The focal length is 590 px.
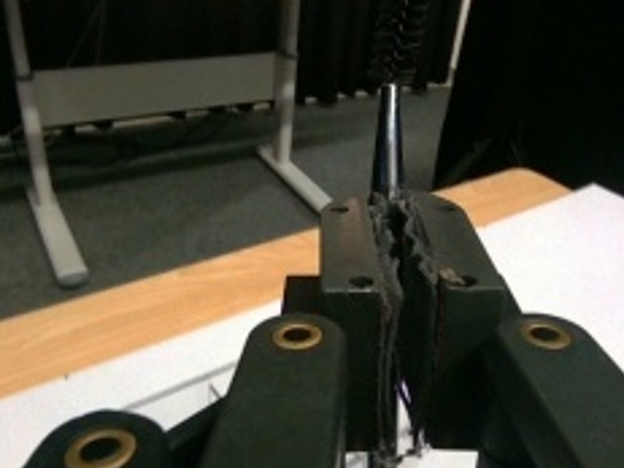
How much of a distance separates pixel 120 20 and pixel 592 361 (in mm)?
1932

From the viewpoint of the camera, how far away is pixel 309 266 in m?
0.523

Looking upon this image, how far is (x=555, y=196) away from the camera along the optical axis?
681 mm

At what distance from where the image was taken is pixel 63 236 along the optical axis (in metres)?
1.498

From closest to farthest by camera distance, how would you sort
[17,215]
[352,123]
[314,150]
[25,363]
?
[25,363] → [17,215] → [314,150] → [352,123]

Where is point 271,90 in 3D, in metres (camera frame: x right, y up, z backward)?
(-0.126, 0.454, -1.852)

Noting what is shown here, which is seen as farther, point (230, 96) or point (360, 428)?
point (230, 96)

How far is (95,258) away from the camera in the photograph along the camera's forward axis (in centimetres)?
150.3

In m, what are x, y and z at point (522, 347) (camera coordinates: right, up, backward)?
(0.026, -0.014, -0.070)

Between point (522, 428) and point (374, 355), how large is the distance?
0.074 ft

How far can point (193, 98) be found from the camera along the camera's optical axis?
174.4cm

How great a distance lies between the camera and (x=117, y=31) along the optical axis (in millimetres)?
1786

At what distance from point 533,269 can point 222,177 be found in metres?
1.501

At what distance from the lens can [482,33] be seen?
1.498 m

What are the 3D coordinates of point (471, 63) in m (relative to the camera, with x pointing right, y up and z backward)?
(0.431, 0.459, -1.554)

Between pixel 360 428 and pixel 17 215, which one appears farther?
pixel 17 215

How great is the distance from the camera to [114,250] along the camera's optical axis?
1.540 m

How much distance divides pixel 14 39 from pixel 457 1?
1.975m

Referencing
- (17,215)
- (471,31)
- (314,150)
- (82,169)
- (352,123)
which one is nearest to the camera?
(471,31)

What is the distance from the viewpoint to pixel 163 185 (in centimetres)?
184.1

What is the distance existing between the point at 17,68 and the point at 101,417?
1541 millimetres

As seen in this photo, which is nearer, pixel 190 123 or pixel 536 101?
pixel 536 101

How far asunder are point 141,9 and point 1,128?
61.3 cm
